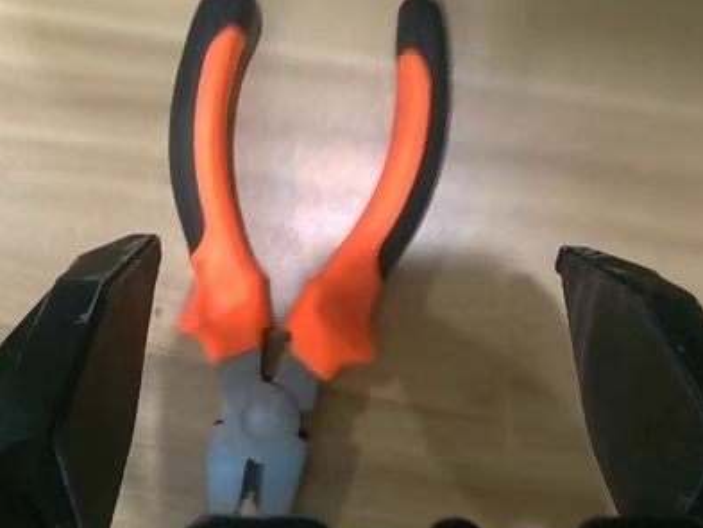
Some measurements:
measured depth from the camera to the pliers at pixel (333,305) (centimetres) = 16
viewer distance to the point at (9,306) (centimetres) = 18
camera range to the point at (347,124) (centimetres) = 18
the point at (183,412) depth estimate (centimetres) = 17
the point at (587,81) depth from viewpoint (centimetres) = 18
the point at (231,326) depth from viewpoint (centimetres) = 16
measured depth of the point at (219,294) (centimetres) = 16
